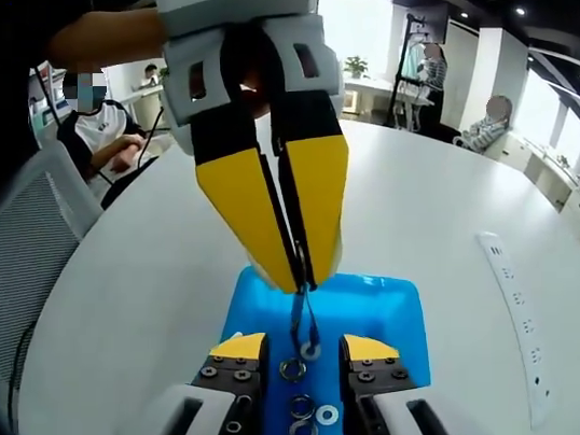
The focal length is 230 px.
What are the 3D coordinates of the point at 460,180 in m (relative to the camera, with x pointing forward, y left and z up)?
(0.381, -0.360, 0.087)

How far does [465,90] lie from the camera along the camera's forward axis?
8.650 feet

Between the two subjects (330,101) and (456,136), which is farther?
(456,136)

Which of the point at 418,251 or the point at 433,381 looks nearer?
the point at 433,381

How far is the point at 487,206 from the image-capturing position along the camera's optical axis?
0.316 metres

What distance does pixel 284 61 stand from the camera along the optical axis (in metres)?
0.081

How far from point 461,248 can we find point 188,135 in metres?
0.313

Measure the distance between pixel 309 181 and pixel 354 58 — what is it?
3.185 m

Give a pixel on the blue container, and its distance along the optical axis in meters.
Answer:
(386,306), 0.150 meters

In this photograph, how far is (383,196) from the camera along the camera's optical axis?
1.022 ft

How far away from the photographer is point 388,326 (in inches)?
5.91

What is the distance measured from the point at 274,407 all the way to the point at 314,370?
1.60 inches

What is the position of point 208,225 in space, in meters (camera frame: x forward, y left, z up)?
(0.256, 0.096, -0.008)

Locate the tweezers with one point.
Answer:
(302, 313)

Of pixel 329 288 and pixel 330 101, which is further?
pixel 329 288

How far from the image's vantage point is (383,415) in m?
0.043

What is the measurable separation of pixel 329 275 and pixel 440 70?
2.339 m

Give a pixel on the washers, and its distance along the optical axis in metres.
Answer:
(292, 370), 0.136 metres

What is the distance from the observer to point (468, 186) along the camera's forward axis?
36.4cm

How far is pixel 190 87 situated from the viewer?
0.076 meters
